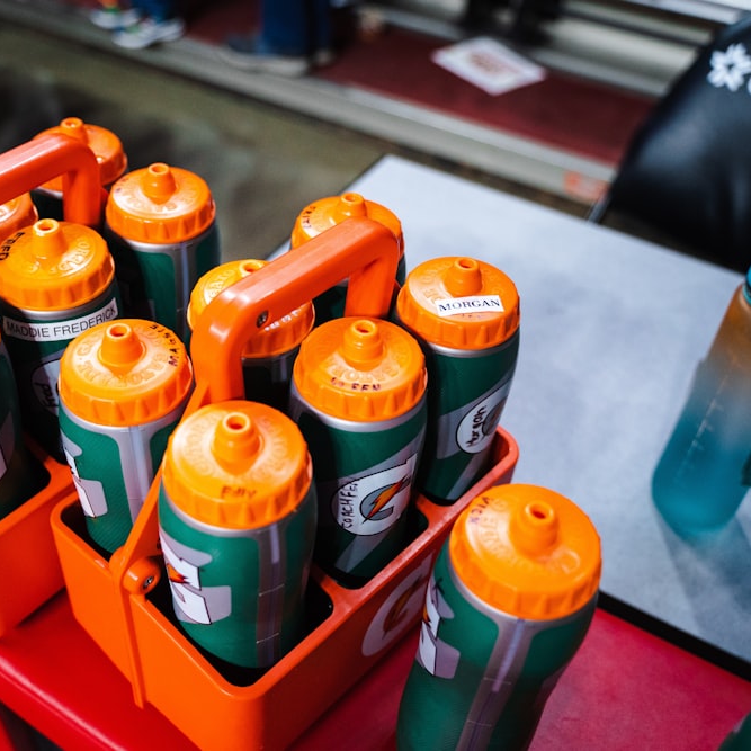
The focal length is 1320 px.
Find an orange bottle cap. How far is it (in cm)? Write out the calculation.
Location: (527, 552)
Endpoints: (455, 521), (598, 582)
Span in pixels = sqrt((598 - 455)^2 + (582 - 521)^2) = 155 px
Actual span: about 8.0 cm
Depth = focal length * actual span / span in pixels = 1320 * 8.0 / 155 = 68.1 cm
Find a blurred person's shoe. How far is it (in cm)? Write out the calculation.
Location: (261, 57)
Endpoints: (220, 47), (309, 70)
Span in pixels = sqrt((309 - 220)^2 + (70 - 47)^2) = 92 px
Actual span: about 19.6 cm
Depth = focal length * actual span / span in pixels = 1320 * 19.6 / 92 = 281.2 cm
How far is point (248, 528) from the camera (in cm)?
68.1
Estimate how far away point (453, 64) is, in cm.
275.8
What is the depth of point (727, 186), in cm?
138.1
